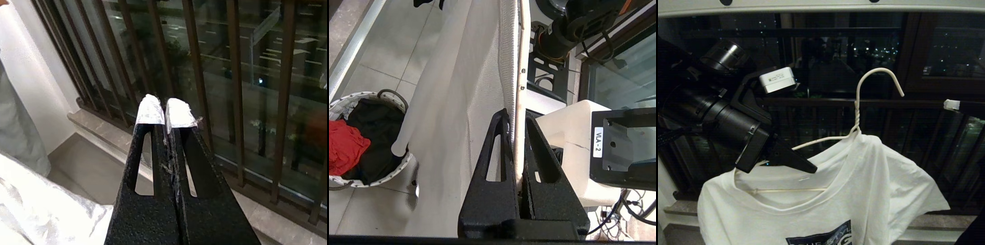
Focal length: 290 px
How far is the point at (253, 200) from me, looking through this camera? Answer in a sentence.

The point at (253, 200) sits about 108.2 cm away.

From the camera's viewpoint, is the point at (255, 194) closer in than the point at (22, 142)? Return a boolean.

False

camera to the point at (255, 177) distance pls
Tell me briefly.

Roughly 107.6 cm.

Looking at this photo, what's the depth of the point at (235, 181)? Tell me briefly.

Roughly 111.8 cm from the viewpoint.

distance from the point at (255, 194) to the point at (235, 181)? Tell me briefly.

Looks like 8.1 cm.

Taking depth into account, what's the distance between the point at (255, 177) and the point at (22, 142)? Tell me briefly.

80.3 cm or so.

